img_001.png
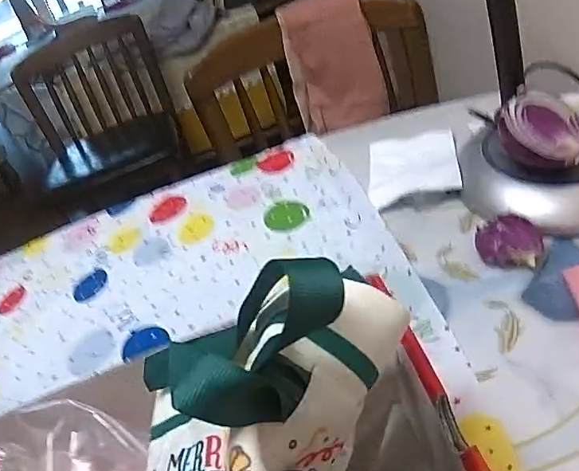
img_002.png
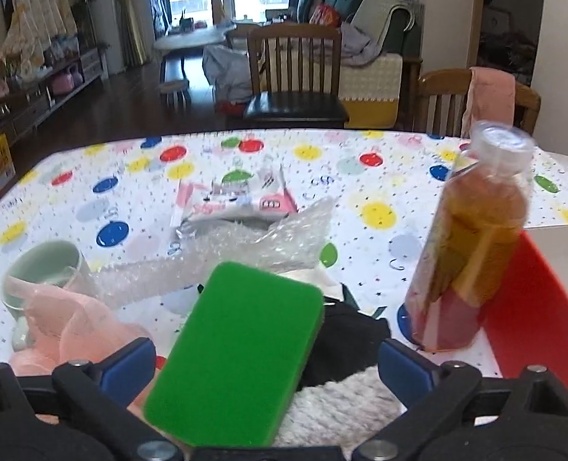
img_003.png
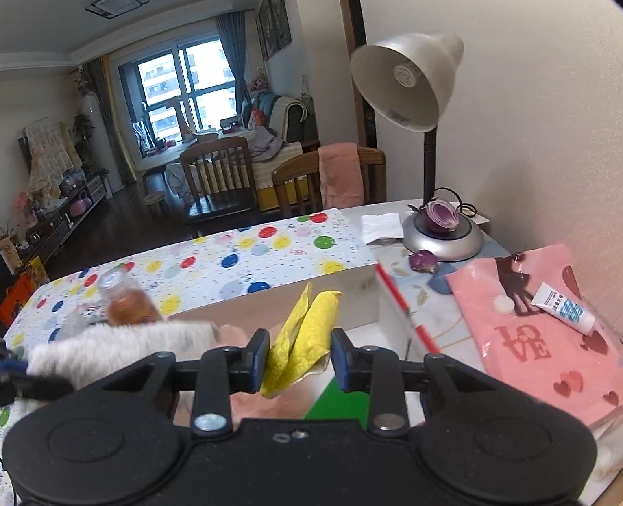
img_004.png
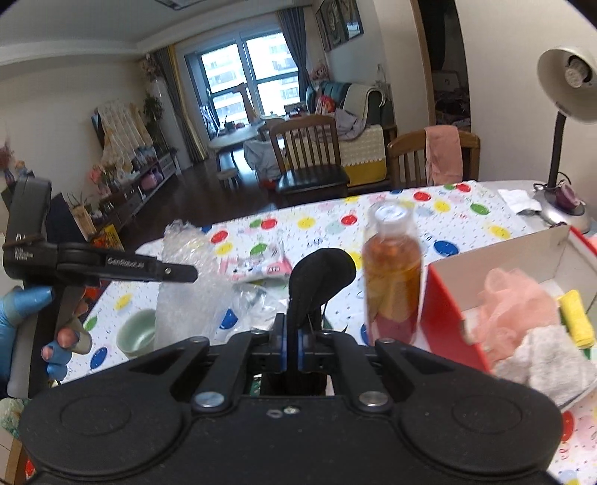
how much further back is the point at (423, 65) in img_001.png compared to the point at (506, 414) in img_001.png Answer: The point at (423, 65) in img_001.png is farther by 75.0 cm.
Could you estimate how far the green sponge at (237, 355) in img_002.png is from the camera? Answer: Approximately 18.9 cm.
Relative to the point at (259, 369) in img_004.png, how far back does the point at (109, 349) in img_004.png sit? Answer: 33.3 cm more distance.
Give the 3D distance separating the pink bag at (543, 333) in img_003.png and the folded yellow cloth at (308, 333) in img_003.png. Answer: About 39.9 cm.
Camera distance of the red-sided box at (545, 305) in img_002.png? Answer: 21.6 cm or so.
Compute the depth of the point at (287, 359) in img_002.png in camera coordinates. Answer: Maybe 18.7 cm.
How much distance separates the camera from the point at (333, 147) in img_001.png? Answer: Approximately 63.2 cm.
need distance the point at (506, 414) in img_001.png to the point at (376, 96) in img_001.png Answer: It comes to 81.8 cm.
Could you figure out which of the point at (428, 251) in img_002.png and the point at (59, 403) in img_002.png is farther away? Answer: the point at (428, 251) in img_002.png
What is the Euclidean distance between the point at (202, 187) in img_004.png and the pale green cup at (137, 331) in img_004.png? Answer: Best guess: 336.2 cm.
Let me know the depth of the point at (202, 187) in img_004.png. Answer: Its depth is about 344.8 cm.
